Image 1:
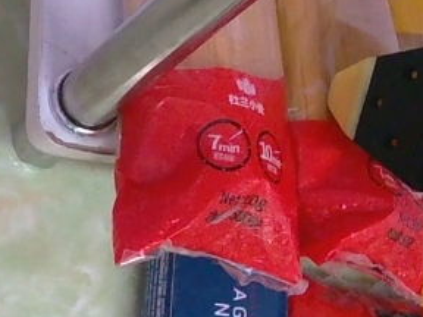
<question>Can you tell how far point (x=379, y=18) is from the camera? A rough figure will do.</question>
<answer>~310 mm</answer>
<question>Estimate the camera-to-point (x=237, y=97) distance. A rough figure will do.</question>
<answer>~224 mm</answer>
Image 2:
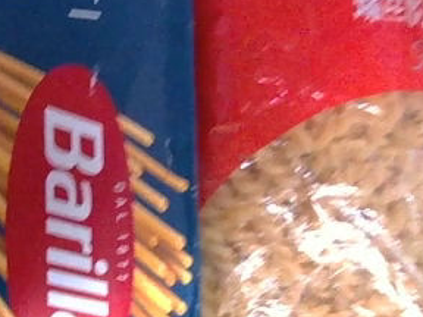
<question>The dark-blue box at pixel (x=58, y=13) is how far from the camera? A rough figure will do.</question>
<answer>~141 mm</answer>
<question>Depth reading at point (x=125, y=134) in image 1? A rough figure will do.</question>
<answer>~222 mm</answer>
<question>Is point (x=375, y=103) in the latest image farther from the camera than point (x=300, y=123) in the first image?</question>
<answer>no</answer>
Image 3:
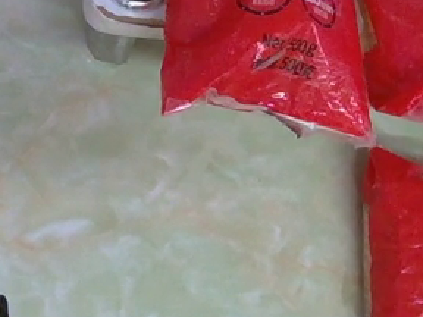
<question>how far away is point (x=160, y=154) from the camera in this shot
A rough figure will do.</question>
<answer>~293 mm</answer>
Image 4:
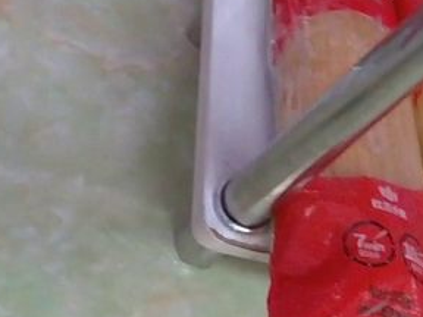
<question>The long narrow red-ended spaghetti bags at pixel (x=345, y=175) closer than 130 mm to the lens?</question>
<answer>no</answer>
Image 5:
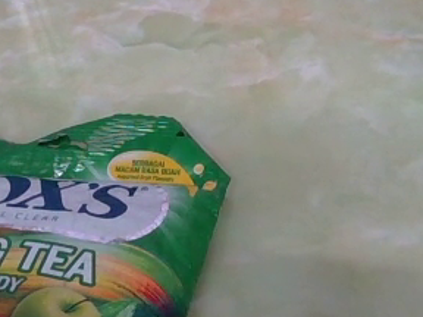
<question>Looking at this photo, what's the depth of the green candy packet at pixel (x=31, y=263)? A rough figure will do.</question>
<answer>~160 mm</answer>
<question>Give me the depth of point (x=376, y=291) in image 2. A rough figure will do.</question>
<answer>~189 mm</answer>
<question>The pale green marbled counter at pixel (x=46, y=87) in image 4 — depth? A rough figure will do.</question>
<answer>~339 mm</answer>
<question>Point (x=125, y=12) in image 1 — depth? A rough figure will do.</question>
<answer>~243 mm</answer>
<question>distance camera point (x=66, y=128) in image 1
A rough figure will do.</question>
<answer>~222 mm</answer>
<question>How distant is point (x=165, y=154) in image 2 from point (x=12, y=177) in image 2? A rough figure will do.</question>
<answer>~42 mm</answer>
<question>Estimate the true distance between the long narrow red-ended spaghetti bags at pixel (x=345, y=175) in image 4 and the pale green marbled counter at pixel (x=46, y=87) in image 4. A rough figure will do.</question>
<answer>~183 mm</answer>
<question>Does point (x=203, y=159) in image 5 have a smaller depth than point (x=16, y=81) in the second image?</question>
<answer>no</answer>
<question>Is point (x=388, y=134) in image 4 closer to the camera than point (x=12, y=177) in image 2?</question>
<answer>no</answer>
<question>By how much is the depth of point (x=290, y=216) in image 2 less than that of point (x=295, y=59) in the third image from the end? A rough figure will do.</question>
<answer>39 mm</answer>
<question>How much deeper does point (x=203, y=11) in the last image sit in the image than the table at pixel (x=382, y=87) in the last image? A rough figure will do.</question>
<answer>~46 mm</answer>
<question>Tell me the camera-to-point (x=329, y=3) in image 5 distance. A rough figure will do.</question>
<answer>~275 mm</answer>
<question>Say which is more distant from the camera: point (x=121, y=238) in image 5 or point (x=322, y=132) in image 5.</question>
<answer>point (x=322, y=132) in image 5</answer>
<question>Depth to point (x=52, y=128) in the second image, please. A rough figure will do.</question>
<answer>~138 mm</answer>
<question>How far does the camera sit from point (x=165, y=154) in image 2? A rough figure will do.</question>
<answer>~157 mm</answer>
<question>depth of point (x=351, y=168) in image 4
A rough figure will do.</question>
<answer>~265 mm</answer>
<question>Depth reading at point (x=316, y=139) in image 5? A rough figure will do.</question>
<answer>~219 mm</answer>
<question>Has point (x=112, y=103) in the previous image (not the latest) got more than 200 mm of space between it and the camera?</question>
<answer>yes</answer>
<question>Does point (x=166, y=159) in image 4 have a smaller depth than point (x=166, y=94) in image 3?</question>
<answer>no</answer>
